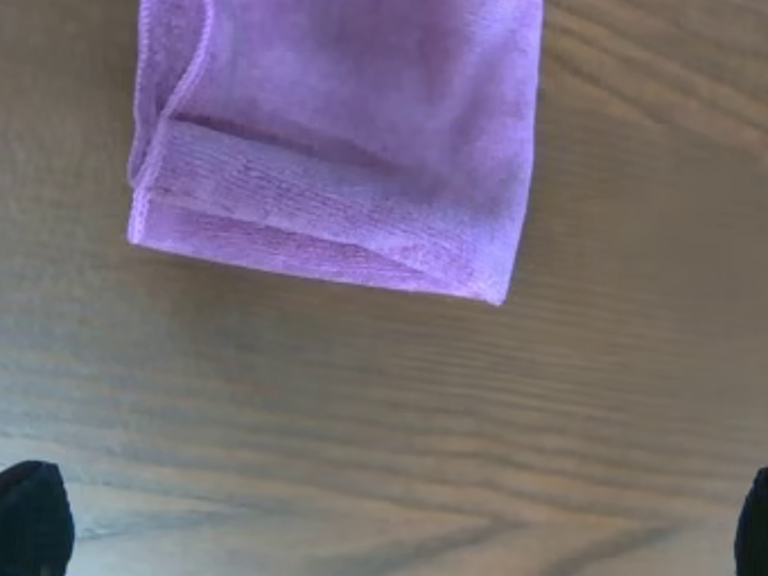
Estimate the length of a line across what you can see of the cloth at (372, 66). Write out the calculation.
Real size ≈ 15.0 cm
Edges: (140, 35), (534, 89)
Size in pixels = √((534 − 140)² + (89 − 35)²) = 398 px
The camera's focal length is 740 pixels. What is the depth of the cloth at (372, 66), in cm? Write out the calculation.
Distance from the camera = focal length × real size ÷ size in pixels = 740 × 15.0 ÷ 398 = 27.9 cm
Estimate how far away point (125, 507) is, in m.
0.24
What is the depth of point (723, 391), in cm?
33.9
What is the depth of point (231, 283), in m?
0.27
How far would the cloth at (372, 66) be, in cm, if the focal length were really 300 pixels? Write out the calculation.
Distance from the camera = focal length × real size ÷ size in pixels = 300 × 15.0 ÷ 398 = 11.3 cm
